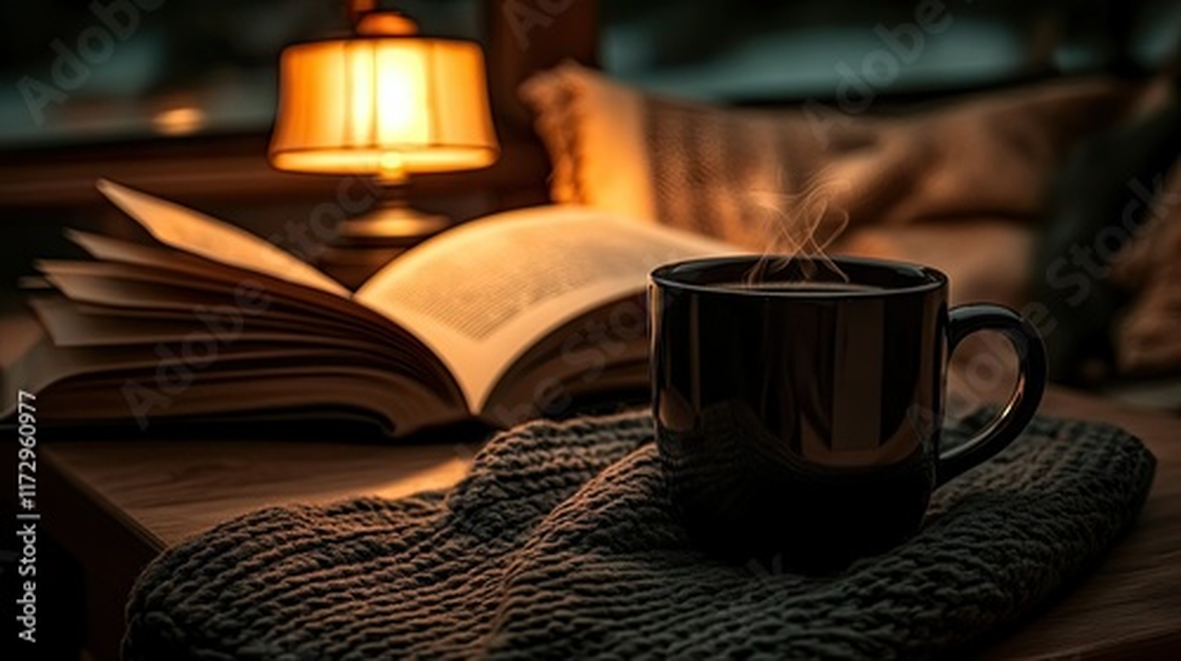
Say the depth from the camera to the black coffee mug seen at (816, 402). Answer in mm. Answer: 651 millimetres
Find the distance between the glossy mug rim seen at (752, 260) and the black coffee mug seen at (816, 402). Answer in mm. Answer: 66 millimetres
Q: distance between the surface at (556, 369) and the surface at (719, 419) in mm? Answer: 189 millimetres
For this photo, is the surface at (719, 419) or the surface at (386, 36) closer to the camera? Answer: the surface at (719, 419)
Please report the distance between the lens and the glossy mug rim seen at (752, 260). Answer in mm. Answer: 697 millimetres
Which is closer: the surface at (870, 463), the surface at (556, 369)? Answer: the surface at (870, 463)
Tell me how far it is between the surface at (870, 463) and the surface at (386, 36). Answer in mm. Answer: 450 millimetres
